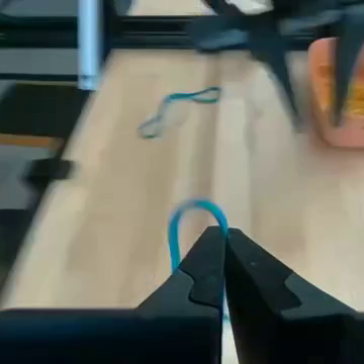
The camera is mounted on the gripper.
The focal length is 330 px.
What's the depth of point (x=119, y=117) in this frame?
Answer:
44.1 centimeters
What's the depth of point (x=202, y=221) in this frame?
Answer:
33.4 centimeters
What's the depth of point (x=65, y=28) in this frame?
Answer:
56.5 centimeters
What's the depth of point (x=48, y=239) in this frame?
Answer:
33.4 centimeters
